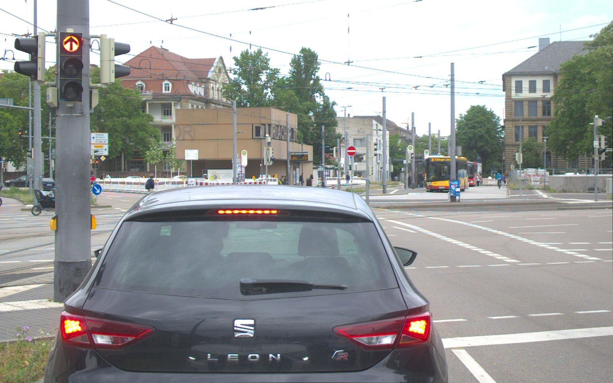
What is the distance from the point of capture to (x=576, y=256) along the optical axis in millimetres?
22107

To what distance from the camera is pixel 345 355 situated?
4212mm

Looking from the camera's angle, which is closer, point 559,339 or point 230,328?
point 230,328

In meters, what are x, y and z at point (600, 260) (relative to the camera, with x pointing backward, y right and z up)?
(-21.24, 5.74, -1.41)

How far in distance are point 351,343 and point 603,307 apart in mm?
9656

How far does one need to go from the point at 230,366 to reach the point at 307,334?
0.32 metres

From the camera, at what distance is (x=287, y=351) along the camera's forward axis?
421cm

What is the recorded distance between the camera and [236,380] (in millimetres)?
4206

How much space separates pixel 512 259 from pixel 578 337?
35.0 ft

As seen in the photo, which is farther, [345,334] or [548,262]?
[548,262]

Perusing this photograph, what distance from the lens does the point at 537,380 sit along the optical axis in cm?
831

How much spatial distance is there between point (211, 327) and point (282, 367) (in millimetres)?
312

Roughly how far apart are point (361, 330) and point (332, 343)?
130 mm

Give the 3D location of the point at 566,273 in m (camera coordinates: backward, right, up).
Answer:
(-18.28, 4.39, -1.42)

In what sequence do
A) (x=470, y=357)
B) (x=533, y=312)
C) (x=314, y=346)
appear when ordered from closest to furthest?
(x=314, y=346) → (x=470, y=357) → (x=533, y=312)

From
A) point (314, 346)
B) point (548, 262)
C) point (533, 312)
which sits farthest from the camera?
point (548, 262)

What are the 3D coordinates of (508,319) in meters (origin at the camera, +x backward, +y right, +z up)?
(-12.04, 2.24, -1.44)

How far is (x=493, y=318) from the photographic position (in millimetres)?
12022

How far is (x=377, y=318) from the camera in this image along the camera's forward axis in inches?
170

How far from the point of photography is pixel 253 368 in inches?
164

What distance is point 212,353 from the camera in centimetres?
420

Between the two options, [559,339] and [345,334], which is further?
[559,339]

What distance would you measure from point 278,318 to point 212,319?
25cm
